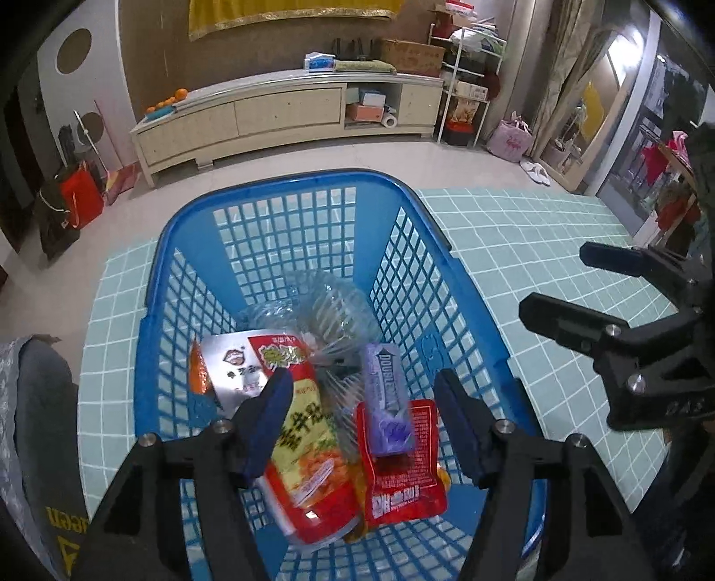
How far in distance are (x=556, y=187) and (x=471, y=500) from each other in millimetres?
1936

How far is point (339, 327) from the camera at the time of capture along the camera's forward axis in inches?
7.62

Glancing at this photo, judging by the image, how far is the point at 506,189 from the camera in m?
0.42

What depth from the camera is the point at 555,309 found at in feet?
0.29

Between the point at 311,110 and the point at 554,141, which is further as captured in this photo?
the point at 554,141

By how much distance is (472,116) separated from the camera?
1284mm

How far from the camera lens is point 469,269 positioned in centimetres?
30.6

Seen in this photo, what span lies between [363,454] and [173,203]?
131.0 centimetres

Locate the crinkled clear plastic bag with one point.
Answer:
(313, 309)

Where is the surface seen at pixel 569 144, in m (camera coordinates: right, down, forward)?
(1.800, -1.338, 1.567)

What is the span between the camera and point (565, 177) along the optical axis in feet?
4.53

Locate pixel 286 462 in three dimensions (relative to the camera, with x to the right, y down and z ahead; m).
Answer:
(-0.040, 0.086, 0.123)

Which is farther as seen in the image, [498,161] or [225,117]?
[498,161]

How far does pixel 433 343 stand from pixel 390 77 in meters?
1.43

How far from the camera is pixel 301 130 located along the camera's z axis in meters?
1.17

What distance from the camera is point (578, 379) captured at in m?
0.23

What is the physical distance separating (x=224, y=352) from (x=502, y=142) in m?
1.84

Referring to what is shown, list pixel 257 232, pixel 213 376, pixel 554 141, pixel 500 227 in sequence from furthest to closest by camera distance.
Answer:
pixel 554 141 → pixel 500 227 → pixel 257 232 → pixel 213 376
